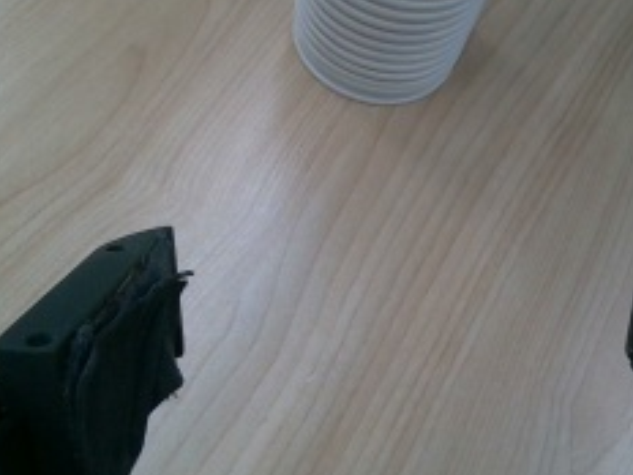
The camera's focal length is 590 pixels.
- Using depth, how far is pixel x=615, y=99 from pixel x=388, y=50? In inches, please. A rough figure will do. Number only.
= 5
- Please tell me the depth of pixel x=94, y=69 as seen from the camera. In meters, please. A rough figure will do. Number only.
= 0.24
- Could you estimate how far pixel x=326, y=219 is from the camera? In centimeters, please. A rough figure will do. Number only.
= 22
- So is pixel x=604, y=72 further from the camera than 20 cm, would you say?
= Yes
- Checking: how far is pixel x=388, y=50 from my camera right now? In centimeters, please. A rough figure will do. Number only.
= 22
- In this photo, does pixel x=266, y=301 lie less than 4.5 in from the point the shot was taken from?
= No
